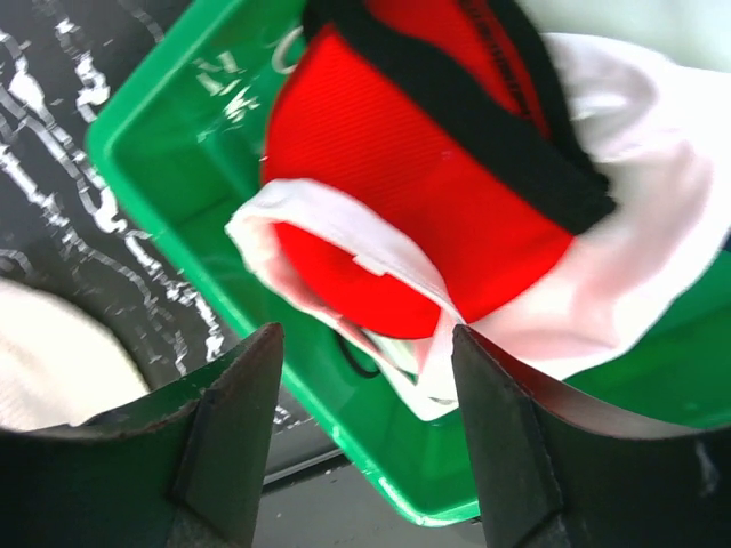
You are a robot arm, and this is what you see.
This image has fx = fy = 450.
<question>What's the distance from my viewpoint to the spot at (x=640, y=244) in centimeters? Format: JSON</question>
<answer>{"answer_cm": 14.6}</answer>
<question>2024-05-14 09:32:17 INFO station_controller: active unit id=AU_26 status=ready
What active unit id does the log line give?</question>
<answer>The active unit id is AU_26.</answer>
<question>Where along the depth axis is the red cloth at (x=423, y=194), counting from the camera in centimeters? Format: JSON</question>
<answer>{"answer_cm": 15.6}</answer>
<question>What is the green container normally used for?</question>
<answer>Holding or storing things</answer>
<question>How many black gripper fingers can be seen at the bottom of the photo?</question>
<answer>There are two black gripper fingers.</answer>
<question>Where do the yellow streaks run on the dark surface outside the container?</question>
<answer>The streaks are white, not yellow; they run along the left side.</answer>
